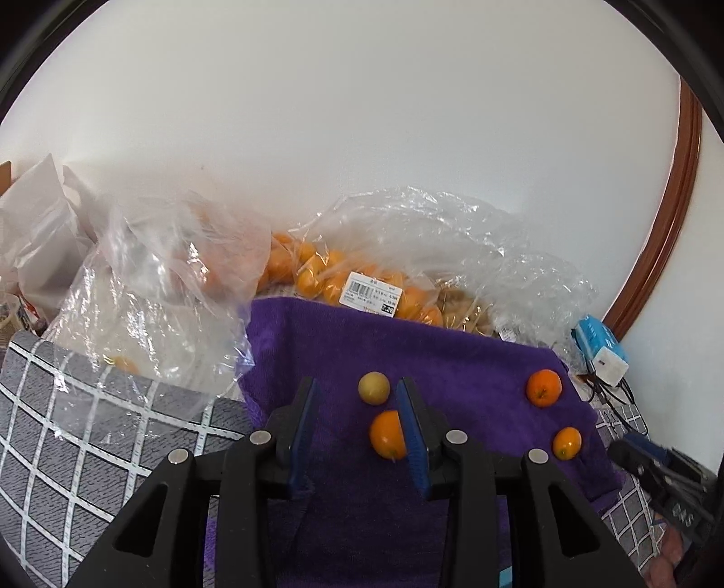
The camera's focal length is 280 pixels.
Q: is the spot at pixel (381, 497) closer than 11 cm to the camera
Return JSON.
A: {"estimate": false}
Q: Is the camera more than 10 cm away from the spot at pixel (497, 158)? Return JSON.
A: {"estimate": true}
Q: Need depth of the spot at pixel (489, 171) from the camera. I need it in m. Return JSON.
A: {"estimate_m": 0.311}
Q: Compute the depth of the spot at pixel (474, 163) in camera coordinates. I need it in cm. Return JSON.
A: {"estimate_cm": 30.6}
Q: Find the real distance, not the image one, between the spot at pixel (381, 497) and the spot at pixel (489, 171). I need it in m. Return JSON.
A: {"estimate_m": 0.387}
